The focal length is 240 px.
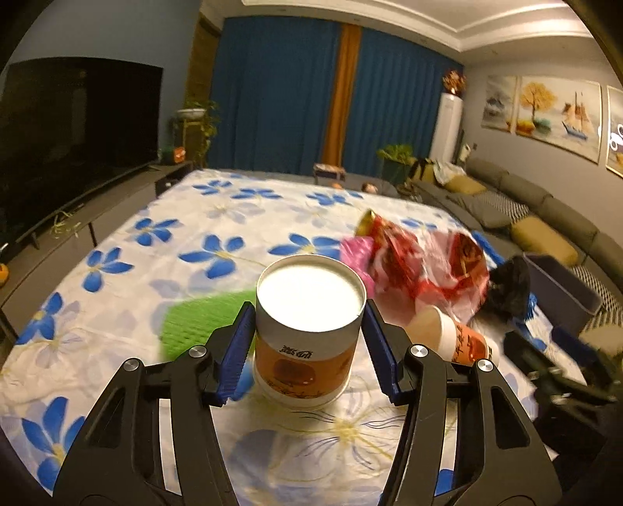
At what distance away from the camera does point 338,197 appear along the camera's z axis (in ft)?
1.915

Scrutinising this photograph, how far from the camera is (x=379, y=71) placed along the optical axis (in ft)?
8.196

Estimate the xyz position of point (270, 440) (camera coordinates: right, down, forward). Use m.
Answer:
(-0.026, 0.133, 0.123)

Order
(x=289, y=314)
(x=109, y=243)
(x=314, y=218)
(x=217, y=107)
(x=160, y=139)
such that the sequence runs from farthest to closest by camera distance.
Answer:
(x=217, y=107)
(x=160, y=139)
(x=314, y=218)
(x=109, y=243)
(x=289, y=314)

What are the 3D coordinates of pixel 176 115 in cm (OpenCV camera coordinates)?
(-125.6, -125.7, 174.1)

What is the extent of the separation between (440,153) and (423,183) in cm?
94.1

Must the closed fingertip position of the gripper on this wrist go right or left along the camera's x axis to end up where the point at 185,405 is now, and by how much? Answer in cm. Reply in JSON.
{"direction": "left", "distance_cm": 3.2}

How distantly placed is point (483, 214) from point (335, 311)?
203.5cm

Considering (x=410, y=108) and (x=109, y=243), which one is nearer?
(x=109, y=243)

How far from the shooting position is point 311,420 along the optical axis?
140 millimetres

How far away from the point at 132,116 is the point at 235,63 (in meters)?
2.083

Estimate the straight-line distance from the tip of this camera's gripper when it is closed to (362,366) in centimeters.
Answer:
10.3

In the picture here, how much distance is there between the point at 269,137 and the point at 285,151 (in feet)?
0.999

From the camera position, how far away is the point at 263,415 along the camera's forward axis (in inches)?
5.47

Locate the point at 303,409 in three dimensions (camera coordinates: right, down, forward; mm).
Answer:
(-3, 97, 119)

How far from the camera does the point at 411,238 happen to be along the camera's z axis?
0.857 ft

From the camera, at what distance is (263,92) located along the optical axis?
8.762 ft

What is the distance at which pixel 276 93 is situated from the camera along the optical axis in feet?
8.812

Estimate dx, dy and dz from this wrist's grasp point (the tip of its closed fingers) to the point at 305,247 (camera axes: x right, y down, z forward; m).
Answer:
(-0.005, -0.035, 0.223)

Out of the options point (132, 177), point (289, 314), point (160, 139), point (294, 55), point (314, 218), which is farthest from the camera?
point (294, 55)

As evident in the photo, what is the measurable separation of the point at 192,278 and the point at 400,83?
3597 millimetres

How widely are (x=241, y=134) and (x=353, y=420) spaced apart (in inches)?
135.77

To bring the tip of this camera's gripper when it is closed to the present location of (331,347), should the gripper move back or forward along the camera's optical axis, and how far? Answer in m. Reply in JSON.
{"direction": "back", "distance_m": 0.035}

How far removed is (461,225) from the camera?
0.576m

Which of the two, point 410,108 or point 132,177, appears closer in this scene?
point 132,177

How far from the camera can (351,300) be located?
0.354ft

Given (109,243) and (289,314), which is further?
(109,243)
